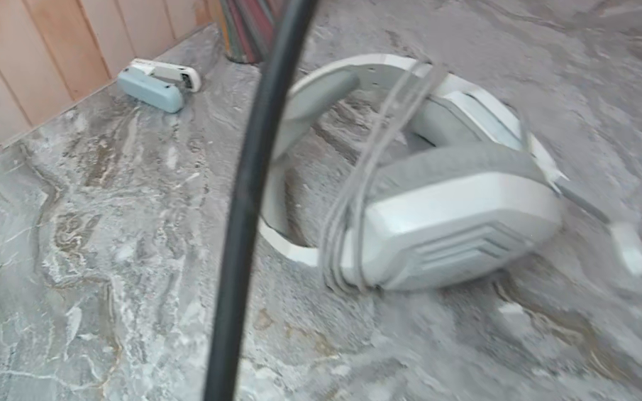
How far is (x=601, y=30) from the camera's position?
1.708 ft

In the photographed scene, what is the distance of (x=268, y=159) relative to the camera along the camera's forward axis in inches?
2.55

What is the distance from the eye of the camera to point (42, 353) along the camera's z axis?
336 millimetres

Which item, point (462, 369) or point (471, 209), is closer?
point (471, 209)

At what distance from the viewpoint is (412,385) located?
31.8 centimetres

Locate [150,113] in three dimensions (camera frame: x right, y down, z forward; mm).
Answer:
(-199, -95, 518)

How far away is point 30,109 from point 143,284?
1.306 feet

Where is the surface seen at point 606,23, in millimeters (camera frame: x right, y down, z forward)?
(256, -159, 526)

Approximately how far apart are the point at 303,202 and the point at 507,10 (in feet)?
1.05

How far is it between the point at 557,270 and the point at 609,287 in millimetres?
26

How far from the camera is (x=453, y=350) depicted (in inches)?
12.98

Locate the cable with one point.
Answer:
(279, 76)

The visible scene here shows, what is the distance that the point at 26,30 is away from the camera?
54.4 cm

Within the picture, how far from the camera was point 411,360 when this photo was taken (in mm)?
327

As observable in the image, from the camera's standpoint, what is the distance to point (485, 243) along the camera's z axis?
285mm

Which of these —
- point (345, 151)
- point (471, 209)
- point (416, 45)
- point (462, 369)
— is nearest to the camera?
point (471, 209)

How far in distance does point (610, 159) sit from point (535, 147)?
124 millimetres

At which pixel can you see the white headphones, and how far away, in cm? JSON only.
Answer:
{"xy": [434, 202], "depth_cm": 27.5}

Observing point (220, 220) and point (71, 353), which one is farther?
point (220, 220)
